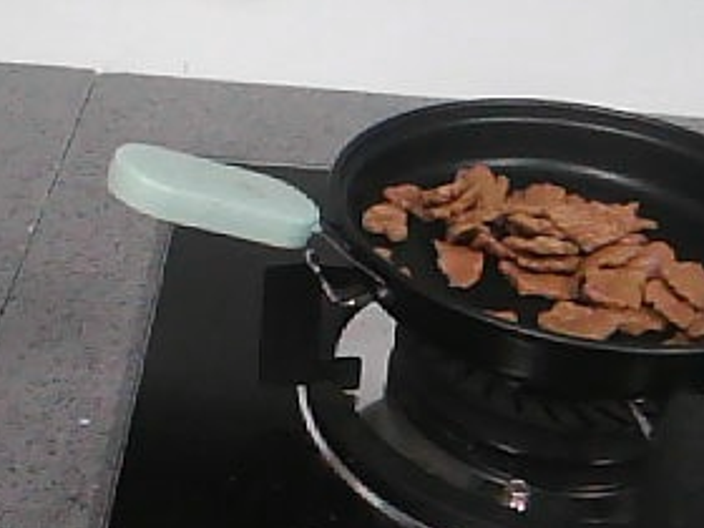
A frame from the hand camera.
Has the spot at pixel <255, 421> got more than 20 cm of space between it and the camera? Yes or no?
Yes

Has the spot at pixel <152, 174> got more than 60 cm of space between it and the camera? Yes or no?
No

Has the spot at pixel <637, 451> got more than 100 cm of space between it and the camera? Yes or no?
No

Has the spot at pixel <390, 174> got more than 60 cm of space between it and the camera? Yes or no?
No

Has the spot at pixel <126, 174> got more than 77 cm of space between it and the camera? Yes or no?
No

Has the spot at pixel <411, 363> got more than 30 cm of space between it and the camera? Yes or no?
Yes

